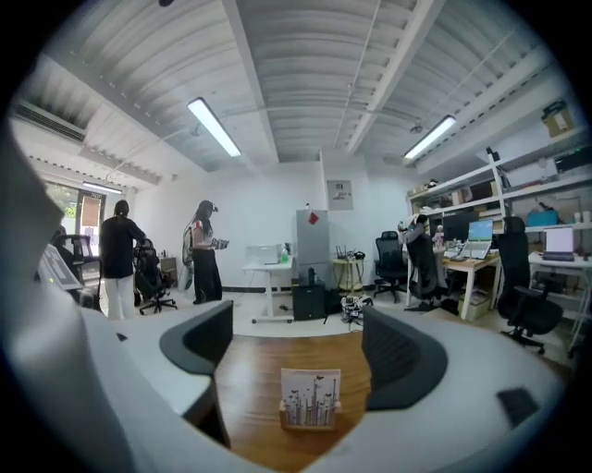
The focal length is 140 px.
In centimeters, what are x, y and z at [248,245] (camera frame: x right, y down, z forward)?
(-93.6, 21.8, 269.9)

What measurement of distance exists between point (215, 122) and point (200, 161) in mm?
1681

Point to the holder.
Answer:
[310,424]

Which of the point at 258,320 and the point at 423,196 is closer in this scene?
the point at 258,320

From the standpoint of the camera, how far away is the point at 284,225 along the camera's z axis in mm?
2701

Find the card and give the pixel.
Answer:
[310, 396]

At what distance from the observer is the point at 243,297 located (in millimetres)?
2410

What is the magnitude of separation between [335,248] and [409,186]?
8.195ft

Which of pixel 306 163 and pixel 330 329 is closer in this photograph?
pixel 330 329

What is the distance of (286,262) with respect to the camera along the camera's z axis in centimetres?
179.8

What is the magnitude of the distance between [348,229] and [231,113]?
271.0 centimetres

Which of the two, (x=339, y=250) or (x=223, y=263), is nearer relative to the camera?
(x=339, y=250)

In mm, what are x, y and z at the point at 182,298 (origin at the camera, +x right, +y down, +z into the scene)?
(-2183, 1253, 2137)

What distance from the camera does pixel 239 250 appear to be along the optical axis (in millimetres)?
2697

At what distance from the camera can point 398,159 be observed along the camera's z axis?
279.1cm

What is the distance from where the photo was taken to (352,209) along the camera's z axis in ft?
8.268

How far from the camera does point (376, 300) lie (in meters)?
1.930

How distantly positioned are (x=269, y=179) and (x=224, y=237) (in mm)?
1540

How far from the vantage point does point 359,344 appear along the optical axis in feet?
1.180
